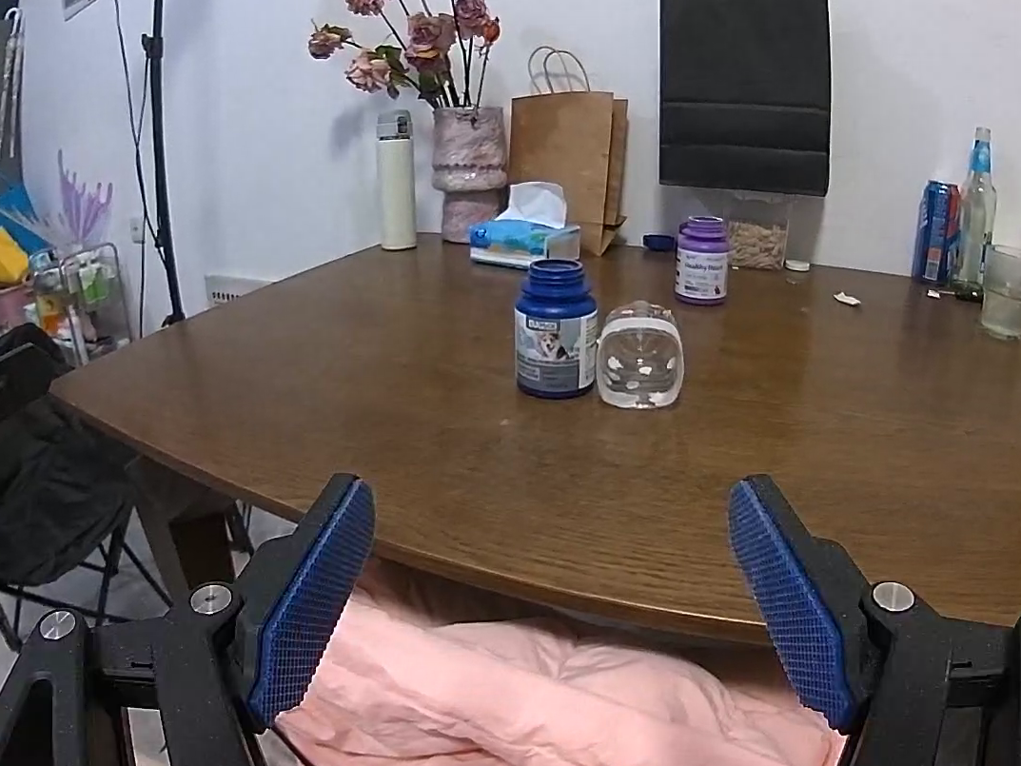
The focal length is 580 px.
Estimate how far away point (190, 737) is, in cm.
4.4
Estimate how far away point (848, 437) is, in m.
0.381
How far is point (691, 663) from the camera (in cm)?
26.7
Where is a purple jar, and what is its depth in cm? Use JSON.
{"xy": [701, 272], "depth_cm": 66.3}
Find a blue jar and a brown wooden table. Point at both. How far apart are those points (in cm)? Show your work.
Blue jar: at (557, 326), depth ~ 42.7 cm
Brown wooden table: at (799, 467), depth ~ 34.9 cm
Gap across the image ~ 18.3 cm
Depth gap = 42.7 - 34.9 = 7.8 cm
Distance = sqrt(gap across the image**2 + depth gap**2) = sqrt(18.3**2 + 7.8**2) = 19.9 cm
